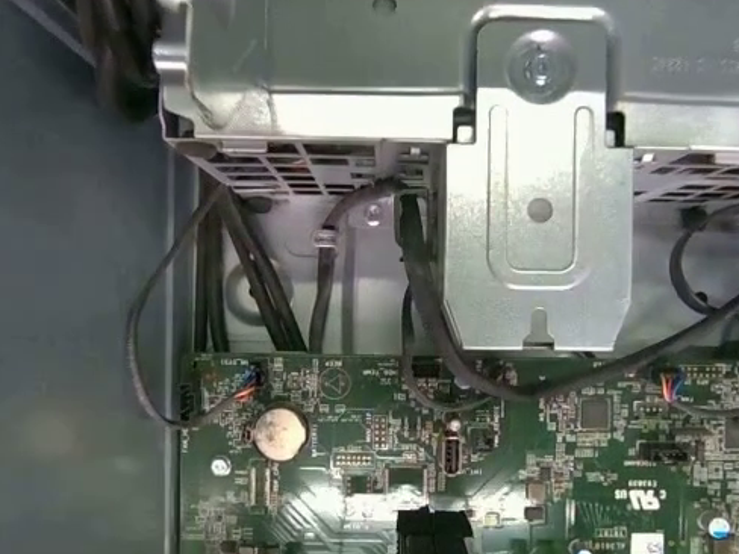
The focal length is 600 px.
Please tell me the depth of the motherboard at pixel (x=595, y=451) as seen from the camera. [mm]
approx. 232 millimeters

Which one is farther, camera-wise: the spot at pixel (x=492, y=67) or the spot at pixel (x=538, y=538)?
the spot at pixel (x=538, y=538)

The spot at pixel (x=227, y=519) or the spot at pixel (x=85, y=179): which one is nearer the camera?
the spot at pixel (x=85, y=179)

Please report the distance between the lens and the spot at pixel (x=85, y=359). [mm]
approx. 173 millimeters

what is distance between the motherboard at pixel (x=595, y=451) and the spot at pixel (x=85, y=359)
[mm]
approx. 187 millimeters

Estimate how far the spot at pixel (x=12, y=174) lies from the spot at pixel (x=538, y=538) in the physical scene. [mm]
approx. 216 millimeters

